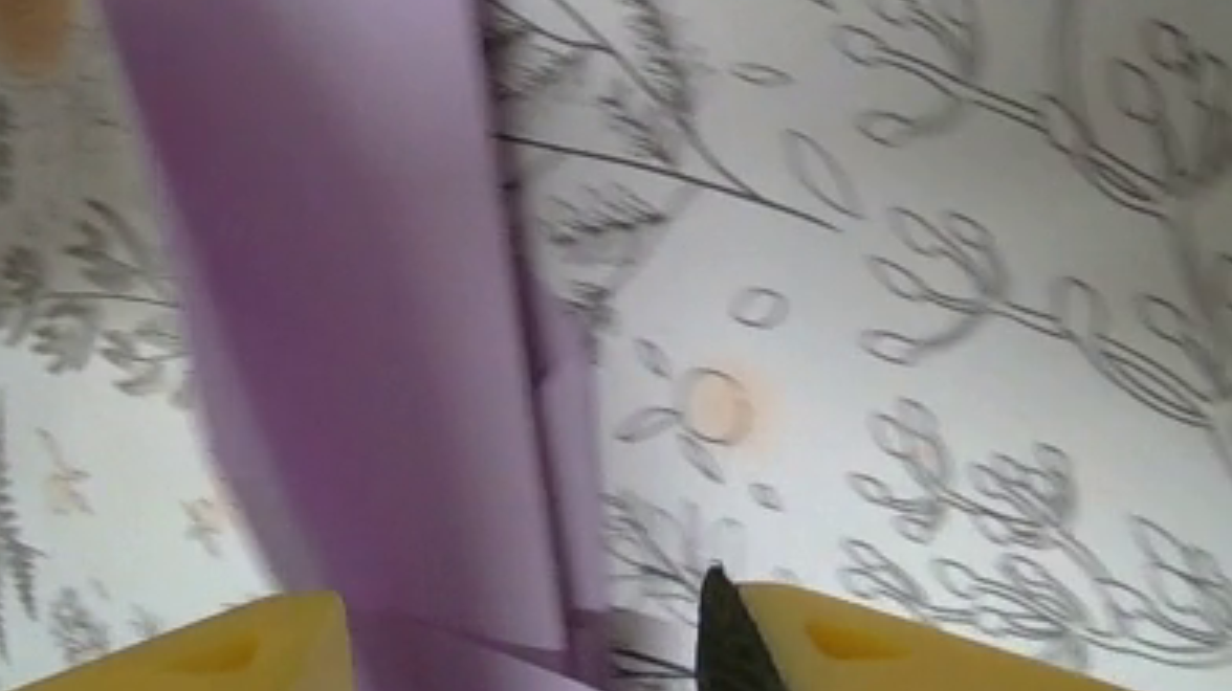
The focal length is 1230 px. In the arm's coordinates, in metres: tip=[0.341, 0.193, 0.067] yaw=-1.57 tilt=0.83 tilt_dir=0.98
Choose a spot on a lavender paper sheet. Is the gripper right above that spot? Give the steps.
Lavender paper sheet: at (400, 409)
Spot straight below the gripper: (860, 495)
Offset right in the picture ≈ -0.070 m
Offset up in the picture ≈ 0.001 m
Picture right, in the arm's axes = (cos(yaw), sin(yaw)) = (cos(-1.57), sin(-1.57)) = (0.001, -1.000)
Picture up, in the arm's axes = (-sin(yaw), cos(yaw)) = (1.000, 0.001)
Move = offset right × picture right + offset up × picture up = -0.070 × (0.001, -1.000) + 0.001 × (1.000, 0.001) = (0.001, 0.070) m
Target = tip + move = (0.341, 0.193) + (0.001, 0.070) = (0.342, 0.263) m
Distance to move = √(0.001² + 0.070²) = 0.070 m
Lined up (within 0.02 m)? 0.070 ≥ 0.02, so no
